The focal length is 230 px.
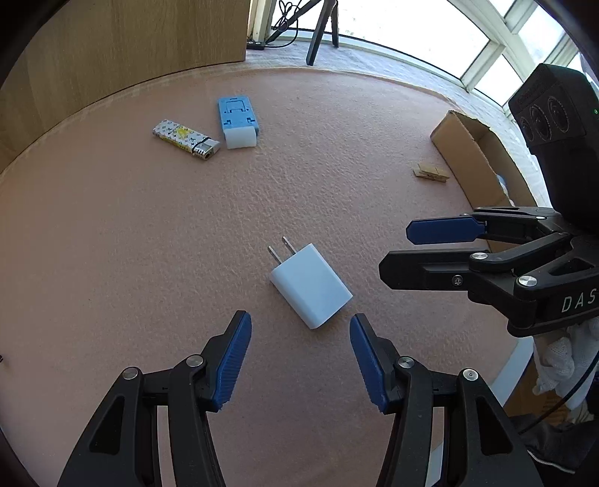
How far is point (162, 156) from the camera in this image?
0.180 metres

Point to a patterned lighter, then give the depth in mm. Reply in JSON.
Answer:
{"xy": [185, 141], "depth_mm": 179}

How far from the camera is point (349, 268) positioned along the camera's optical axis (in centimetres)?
18.1

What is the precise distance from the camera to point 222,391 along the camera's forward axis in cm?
6.9

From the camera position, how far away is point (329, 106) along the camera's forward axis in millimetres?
256

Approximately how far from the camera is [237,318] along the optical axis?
108 millimetres

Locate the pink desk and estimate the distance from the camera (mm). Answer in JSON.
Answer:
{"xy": [150, 244], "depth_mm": 152}

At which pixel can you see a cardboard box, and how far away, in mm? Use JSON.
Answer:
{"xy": [472, 157], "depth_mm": 228}

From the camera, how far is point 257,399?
13.3cm

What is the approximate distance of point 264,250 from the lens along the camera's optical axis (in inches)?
6.73

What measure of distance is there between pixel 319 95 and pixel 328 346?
12.00 inches

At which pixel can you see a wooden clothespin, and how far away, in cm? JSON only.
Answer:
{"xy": [431, 173], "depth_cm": 24.0}

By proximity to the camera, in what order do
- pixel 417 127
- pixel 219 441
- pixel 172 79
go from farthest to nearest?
1. pixel 417 127
2. pixel 172 79
3. pixel 219 441

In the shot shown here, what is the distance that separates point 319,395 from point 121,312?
15.7cm

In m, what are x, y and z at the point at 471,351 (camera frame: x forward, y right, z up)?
(0.181, 0.182, -0.102)

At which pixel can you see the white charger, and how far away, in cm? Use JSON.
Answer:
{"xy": [312, 286], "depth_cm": 14.6}

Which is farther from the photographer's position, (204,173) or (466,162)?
(466,162)

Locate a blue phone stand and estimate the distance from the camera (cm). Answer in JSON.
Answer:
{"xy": [238, 124], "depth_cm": 20.1}

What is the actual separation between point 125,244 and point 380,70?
1.863 ft

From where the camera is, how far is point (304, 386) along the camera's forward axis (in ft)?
0.470

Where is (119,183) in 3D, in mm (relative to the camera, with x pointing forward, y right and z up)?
(160, -172, 68)

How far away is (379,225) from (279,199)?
0.308 feet

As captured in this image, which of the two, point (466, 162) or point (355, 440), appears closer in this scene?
point (355, 440)
